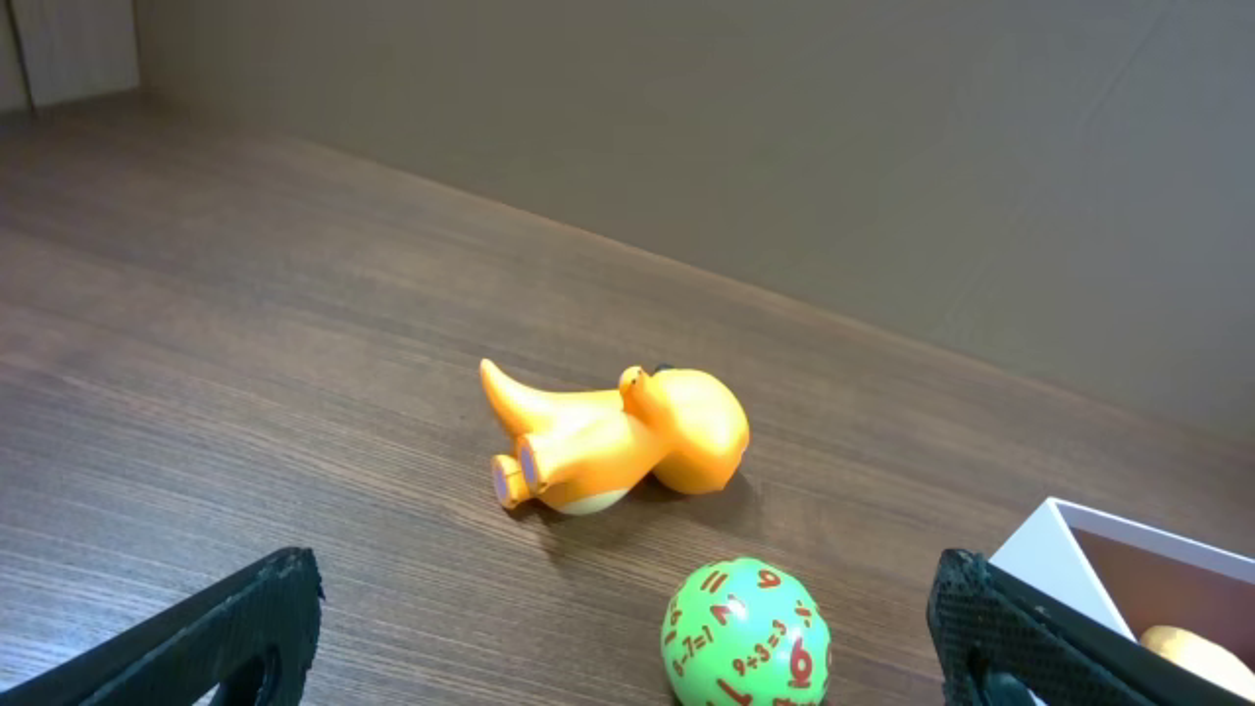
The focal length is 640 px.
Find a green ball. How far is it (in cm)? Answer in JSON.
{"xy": [748, 655], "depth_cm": 22.3}
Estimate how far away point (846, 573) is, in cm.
34.8
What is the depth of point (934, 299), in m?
0.614
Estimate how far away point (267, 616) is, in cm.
8.2
